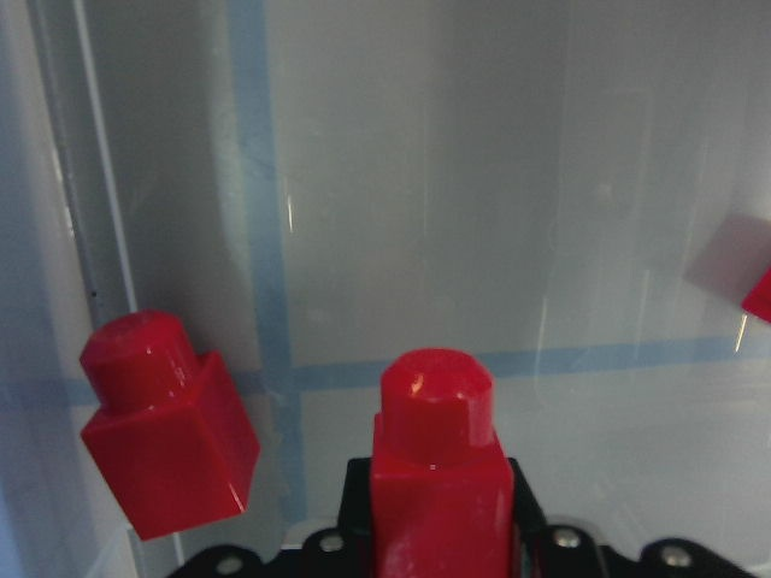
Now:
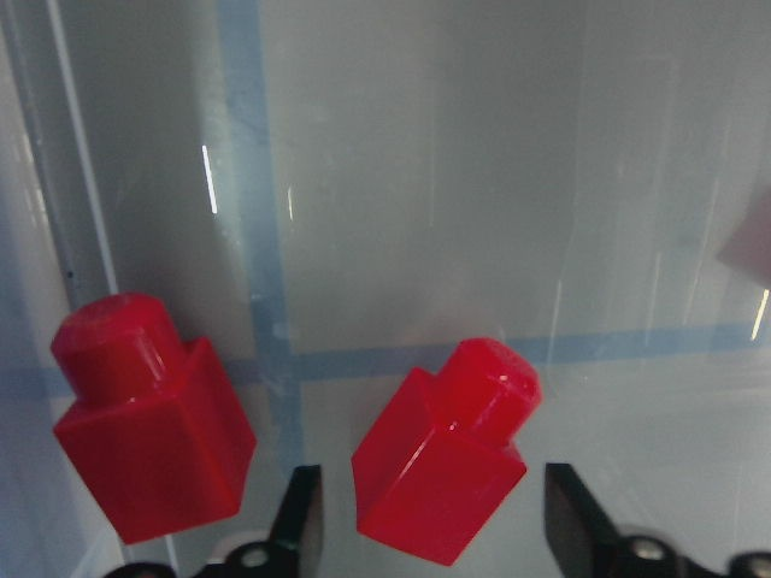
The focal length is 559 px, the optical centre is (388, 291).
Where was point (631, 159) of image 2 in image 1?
[611, 185]
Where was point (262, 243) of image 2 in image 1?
[268, 264]
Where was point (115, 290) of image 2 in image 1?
[134, 308]
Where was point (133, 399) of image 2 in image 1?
[151, 407]
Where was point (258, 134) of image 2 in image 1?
[265, 165]
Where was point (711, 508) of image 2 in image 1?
[699, 515]
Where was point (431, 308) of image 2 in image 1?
[426, 324]
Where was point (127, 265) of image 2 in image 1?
[145, 284]
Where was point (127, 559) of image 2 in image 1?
[142, 558]
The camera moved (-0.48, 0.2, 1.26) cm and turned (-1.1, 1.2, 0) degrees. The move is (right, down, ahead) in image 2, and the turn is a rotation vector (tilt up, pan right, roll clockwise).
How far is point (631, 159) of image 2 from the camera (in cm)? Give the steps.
Same point in image 1: (611, 185)
Lens distortion: small
Without the rotation = (611, 185) rotated by (1.1, -1.2, 0) degrees = (598, 175)
Shift in x = 598 − 631 = -33 px
Pixels from centre = 598 − 388 = 210 px
Depth = (focal length × move right − pixels from centre × move ahead) ÷ shift = (559 × (-0.48) − 210 × 1.26) ÷ (-33) = (-268.32 − 264.6) ÷ (-33) = -532.92 ÷ (-33) = 16.1 cm
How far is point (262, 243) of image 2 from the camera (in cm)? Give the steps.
Same point in image 1: (268, 264)
Lens distortion: small
Without the rotation = (268, 264) rotated by (1.1, -1.2, 0) degrees = (256, 253)
Shift in y = 253 − 243 = 10 px
Pixels from centre = 253 − 291 = -38 px
Depth = (focal length × move down − pixels from centre × move ahead) ÷ shift = (559 × 0.2 − (-38) × 1.26) ÷ 10 = (111.8 − (-47.88)) ÷ 10 = 159.68 ÷ 10 = 16.0 cm
